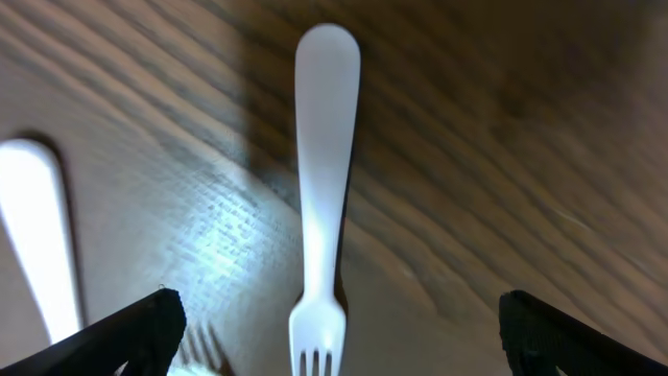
Is my end effector aligned on the fork at (328, 50) inside 40 millimetres? Reply YES or NO.
NO
What's the depth to the fork at (328, 50)? Tell me briefly.
Looks like 122 millimetres.
